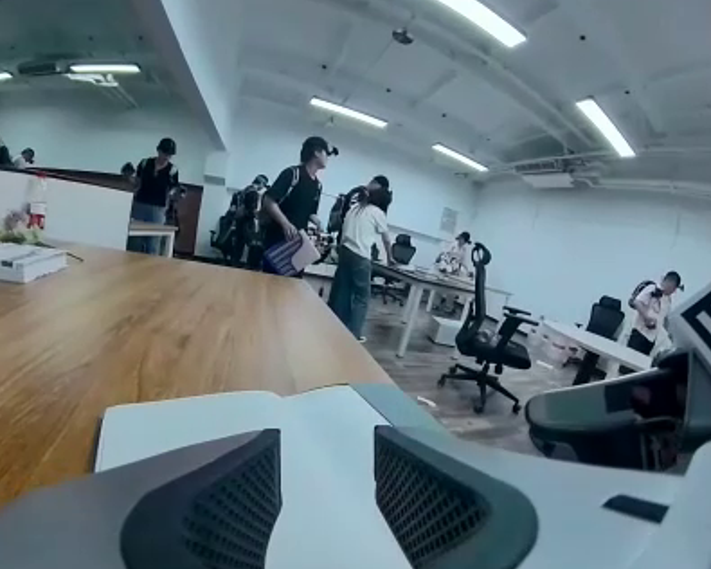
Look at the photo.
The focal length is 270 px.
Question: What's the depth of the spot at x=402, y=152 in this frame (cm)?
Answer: 529.2

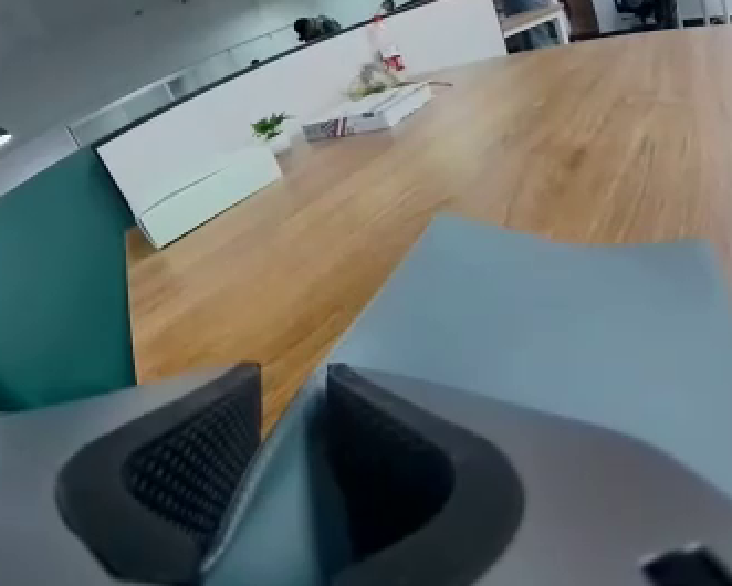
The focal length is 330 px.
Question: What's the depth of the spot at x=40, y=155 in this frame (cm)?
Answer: 310.8

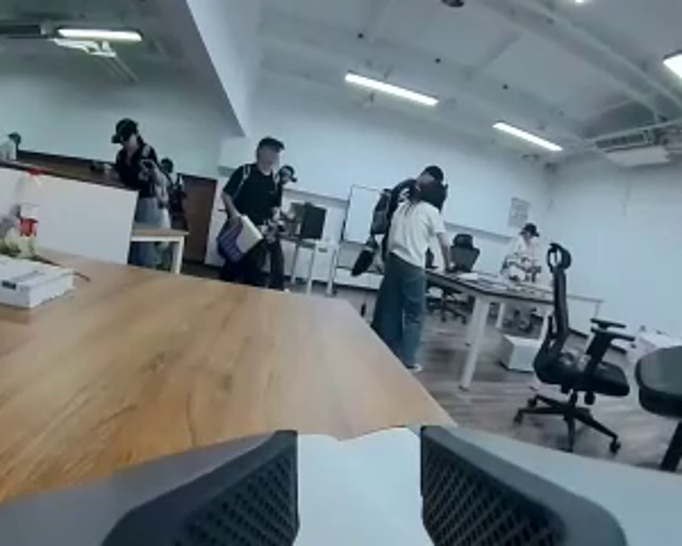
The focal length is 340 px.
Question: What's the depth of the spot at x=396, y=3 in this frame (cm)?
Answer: 302.2

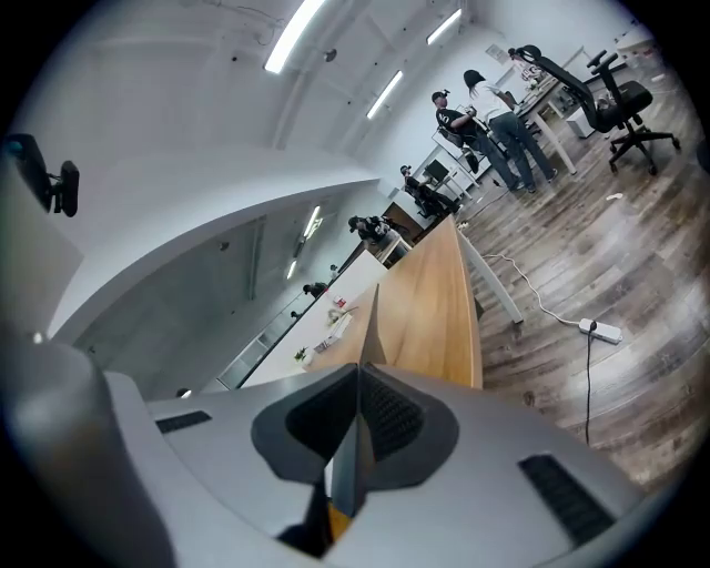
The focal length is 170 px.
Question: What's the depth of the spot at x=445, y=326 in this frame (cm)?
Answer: 23.4

